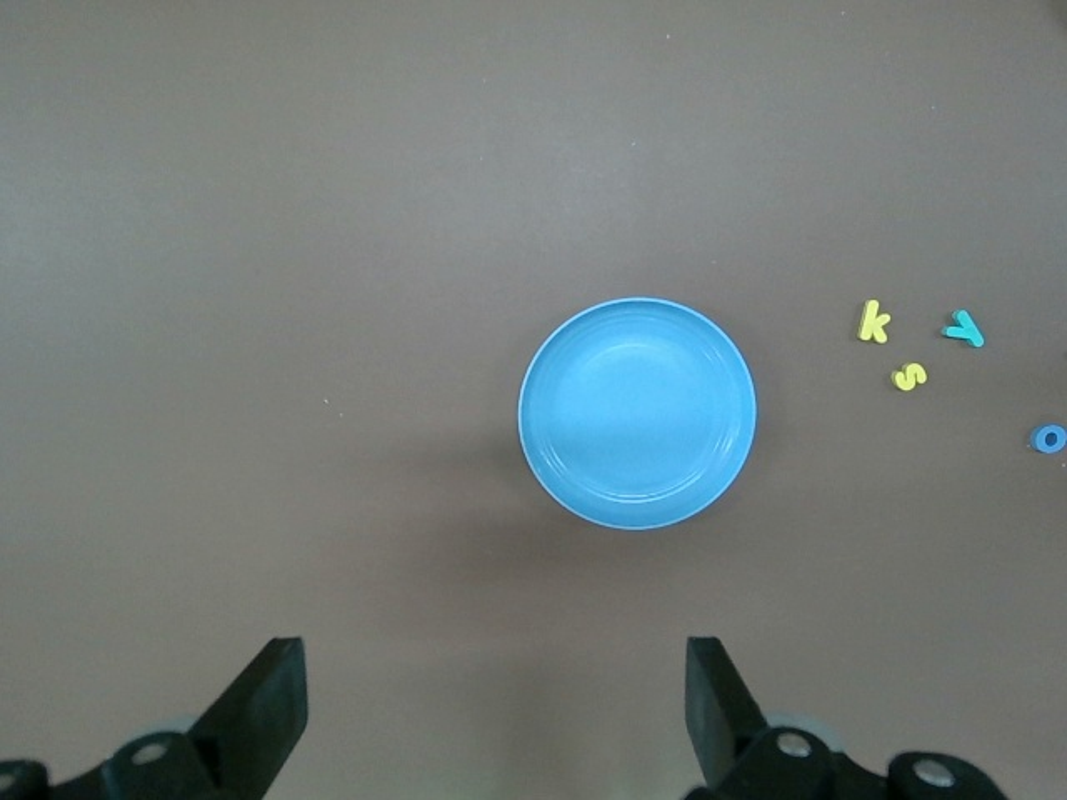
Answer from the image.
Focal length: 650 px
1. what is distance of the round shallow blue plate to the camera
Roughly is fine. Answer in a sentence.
Relative to the camera, the round shallow blue plate sits at a depth of 552 millimetres.
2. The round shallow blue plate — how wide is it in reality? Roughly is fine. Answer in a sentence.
The width of the round shallow blue plate is 196 millimetres.
